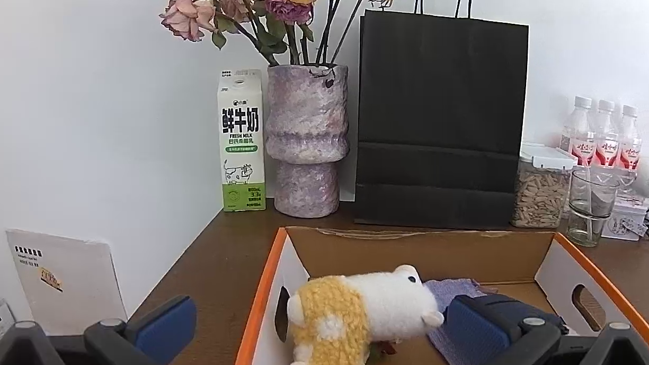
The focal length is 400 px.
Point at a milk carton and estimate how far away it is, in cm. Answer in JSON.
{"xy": [239, 96], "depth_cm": 60.1}
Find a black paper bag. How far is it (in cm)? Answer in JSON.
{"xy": [442, 89], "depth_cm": 55.1}
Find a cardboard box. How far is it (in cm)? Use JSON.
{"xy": [539, 268], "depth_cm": 43.5}
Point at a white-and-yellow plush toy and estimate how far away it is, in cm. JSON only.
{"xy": [336, 315], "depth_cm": 27.4}
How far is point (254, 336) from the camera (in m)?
0.261
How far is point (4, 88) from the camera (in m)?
0.745
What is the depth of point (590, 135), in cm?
59.3
